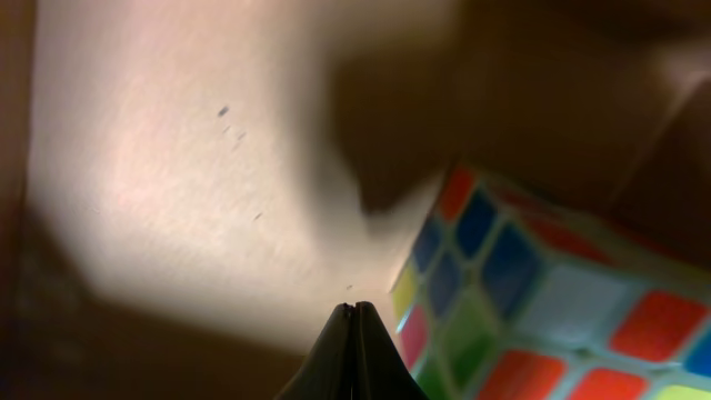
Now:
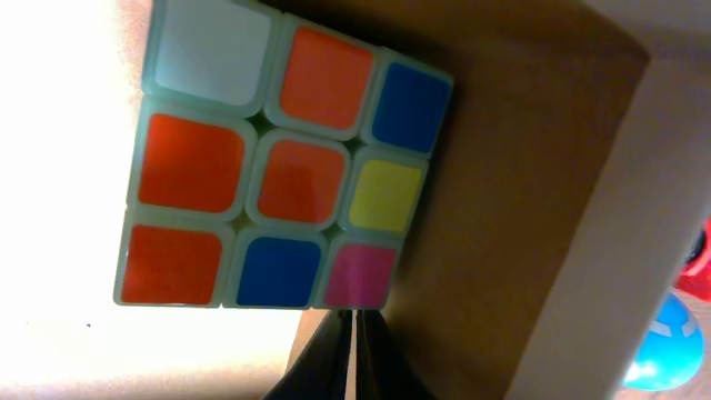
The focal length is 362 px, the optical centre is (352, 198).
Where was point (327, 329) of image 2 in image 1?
on the gripper
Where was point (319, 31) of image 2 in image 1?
moved
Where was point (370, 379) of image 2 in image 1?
on the gripper
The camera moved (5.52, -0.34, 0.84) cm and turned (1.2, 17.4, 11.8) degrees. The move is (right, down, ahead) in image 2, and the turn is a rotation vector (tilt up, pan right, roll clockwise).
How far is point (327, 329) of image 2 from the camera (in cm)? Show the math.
Match in image 1: it moves with the camera, so can't triangulate
Depth by eye ~ 7.9 cm
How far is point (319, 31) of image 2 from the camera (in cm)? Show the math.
Match in image 1: it moved, so can't triangulate
Depth by eye ~ 6.1 cm
